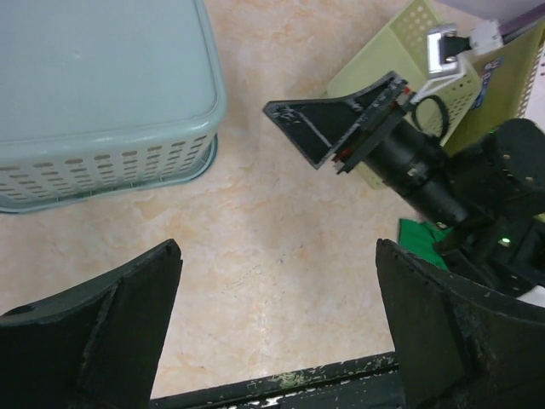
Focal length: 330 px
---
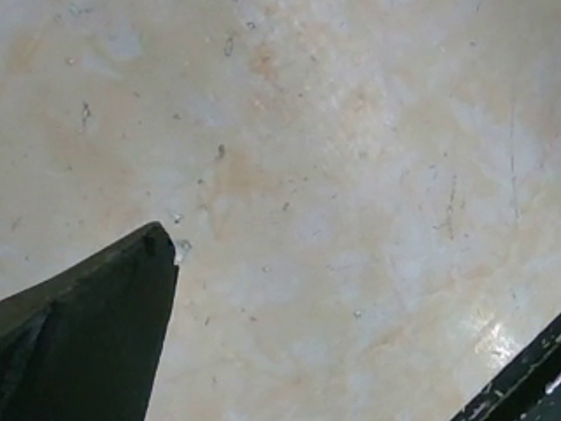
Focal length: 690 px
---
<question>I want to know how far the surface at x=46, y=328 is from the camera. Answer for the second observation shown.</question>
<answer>approx. 10.0 centimetres</answer>
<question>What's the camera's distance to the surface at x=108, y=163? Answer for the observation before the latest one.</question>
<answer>approx. 30.4 centimetres</answer>
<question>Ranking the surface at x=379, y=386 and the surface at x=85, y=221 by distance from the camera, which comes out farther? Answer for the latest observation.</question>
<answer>the surface at x=379, y=386</answer>
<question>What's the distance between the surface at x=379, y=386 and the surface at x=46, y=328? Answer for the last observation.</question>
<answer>approx. 25.9 centimetres</answer>
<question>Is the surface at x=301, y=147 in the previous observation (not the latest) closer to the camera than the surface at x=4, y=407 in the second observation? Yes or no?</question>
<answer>no</answer>
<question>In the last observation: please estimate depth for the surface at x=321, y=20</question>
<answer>approx. 28.7 centimetres</answer>
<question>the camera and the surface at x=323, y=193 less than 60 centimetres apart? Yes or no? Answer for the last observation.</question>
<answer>yes</answer>
